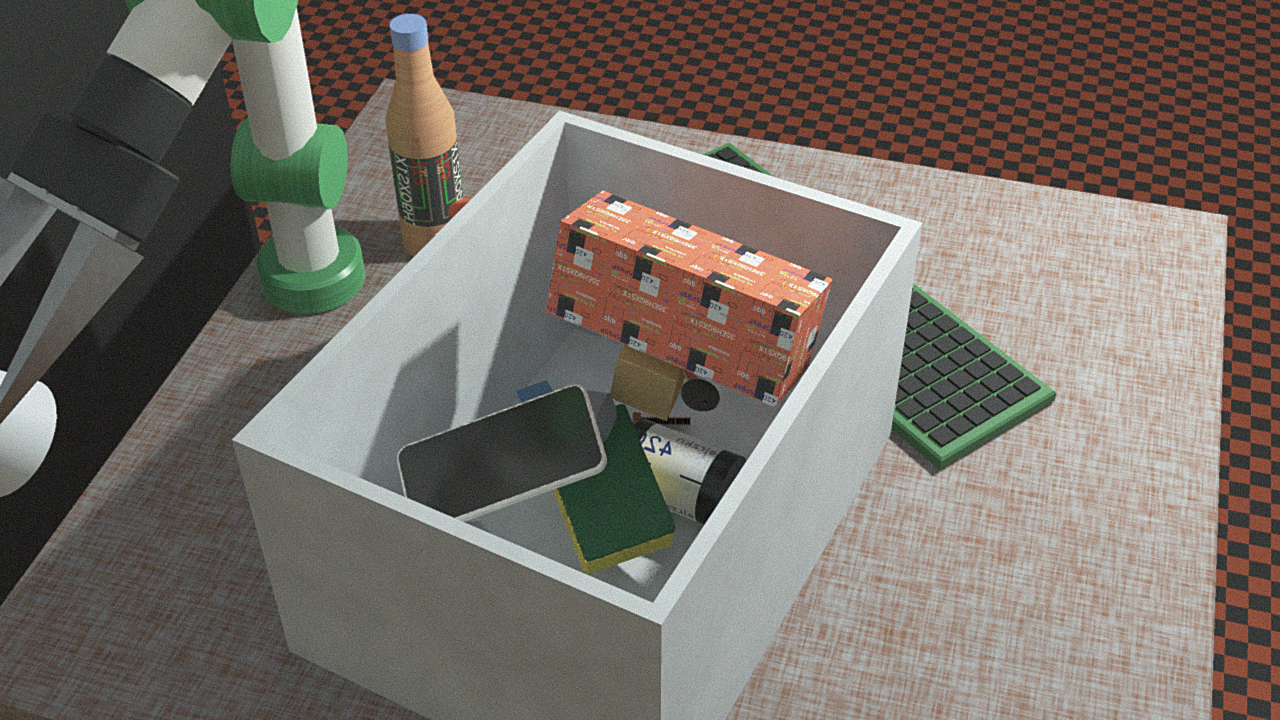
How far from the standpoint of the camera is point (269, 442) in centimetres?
96.5

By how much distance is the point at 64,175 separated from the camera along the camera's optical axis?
0.870 m

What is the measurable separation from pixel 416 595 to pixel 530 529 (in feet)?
0.742

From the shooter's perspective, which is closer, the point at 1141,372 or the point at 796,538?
the point at 796,538

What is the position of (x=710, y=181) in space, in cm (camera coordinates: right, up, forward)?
(5.3, 13.4, 117.5)

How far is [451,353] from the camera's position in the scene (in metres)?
1.167

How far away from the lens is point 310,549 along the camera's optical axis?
100.7cm

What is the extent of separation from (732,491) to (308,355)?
1.764 ft

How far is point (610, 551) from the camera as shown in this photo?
43.62 inches

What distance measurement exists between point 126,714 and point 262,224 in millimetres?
1766

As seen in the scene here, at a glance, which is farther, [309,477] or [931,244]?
[931,244]

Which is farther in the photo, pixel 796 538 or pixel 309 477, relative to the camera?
pixel 796 538

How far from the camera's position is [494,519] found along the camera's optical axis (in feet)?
3.946

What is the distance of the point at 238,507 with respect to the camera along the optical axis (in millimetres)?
1217

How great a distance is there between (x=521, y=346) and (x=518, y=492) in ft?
0.773

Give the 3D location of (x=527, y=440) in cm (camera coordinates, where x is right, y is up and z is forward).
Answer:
(-7.7, -5.5, 107.6)

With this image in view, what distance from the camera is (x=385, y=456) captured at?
1.128m
